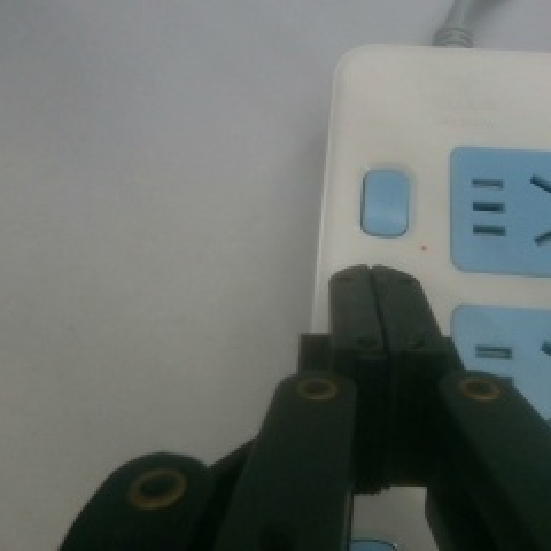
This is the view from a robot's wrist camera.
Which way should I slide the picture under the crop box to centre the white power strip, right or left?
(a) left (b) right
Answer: (a)
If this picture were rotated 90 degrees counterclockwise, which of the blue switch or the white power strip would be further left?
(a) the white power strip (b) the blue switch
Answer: (a)
